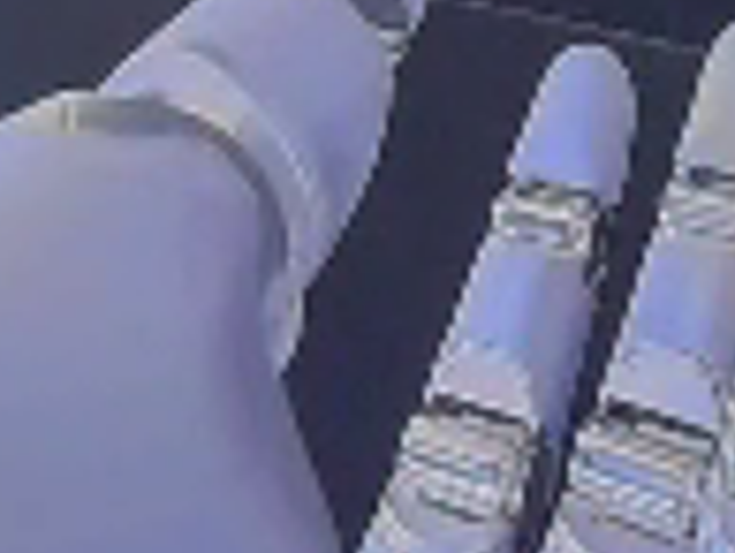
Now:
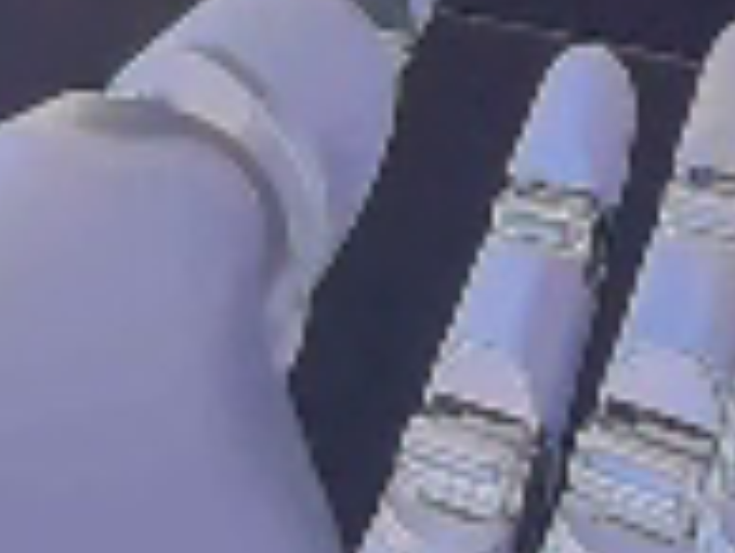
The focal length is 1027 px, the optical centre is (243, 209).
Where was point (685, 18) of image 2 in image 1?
[688, 17]
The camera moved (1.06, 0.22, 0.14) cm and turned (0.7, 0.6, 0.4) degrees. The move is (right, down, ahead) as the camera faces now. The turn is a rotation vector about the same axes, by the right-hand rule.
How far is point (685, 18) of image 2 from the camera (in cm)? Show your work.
Same point in image 1: (688, 17)
Lens distortion: too large to triangulate
Depth by eye ≈ 73.2 cm
